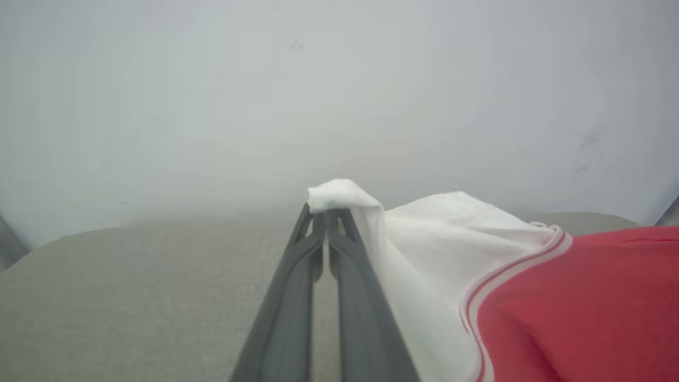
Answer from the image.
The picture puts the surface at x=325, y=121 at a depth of 52.0 centimeters.
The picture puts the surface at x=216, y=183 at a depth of 57.1 centimeters.
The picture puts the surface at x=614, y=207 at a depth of 71.8 centimeters.
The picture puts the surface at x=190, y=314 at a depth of 26.4 centimeters.
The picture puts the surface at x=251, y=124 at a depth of 51.1 centimeters.
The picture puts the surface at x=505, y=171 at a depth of 61.9 centimeters.
